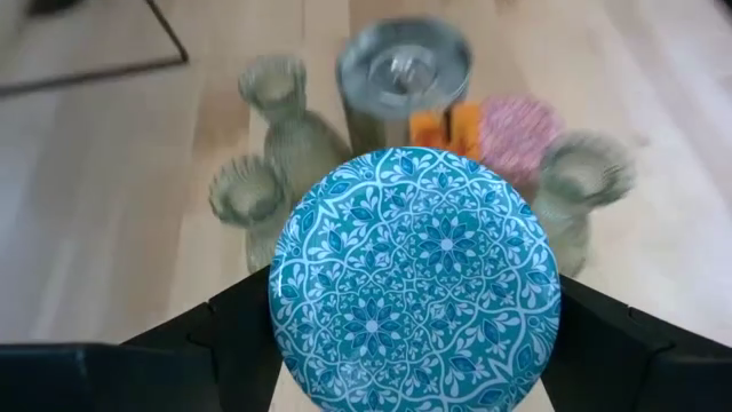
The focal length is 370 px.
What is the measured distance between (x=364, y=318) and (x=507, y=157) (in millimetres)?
189

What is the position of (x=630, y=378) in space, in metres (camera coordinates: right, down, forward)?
(0.045, 0.029, 0.063)

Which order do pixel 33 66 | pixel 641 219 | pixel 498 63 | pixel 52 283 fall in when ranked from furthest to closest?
pixel 33 66 → pixel 498 63 → pixel 52 283 → pixel 641 219

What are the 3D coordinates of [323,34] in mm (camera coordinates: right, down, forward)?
(-45, -169, 358)

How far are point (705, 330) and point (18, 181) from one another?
513mm

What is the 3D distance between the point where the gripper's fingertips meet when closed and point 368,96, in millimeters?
124

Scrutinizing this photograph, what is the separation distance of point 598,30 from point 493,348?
14.27 inches

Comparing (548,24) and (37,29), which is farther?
(37,29)

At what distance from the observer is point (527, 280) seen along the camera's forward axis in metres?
0.075

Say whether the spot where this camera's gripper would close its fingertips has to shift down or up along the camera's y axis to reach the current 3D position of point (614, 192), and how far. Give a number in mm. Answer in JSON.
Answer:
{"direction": "up", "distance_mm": 26}

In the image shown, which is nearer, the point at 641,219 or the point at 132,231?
the point at 641,219

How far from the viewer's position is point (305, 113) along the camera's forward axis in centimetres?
23.4

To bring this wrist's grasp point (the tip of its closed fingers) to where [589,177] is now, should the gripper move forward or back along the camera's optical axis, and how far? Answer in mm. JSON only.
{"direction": "forward", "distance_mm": 55}

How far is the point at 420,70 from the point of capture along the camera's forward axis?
20.3cm

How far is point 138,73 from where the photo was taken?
14.17 inches

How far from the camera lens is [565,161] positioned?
0.554ft

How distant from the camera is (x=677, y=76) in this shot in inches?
11.67

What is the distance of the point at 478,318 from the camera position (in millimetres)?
75

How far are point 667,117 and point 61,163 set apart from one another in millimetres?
498

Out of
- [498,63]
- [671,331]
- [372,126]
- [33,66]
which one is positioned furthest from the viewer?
[33,66]

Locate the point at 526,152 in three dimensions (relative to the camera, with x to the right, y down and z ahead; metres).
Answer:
(0.099, -0.036, 0.233)

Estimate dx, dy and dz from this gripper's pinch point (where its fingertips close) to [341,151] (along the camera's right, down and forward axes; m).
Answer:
(-0.030, -0.060, 0.155)

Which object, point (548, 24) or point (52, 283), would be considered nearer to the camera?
point (52, 283)

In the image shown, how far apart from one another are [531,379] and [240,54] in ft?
1.227

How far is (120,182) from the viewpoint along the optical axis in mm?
302

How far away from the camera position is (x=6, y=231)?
29.1 cm

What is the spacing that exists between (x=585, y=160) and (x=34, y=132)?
442mm
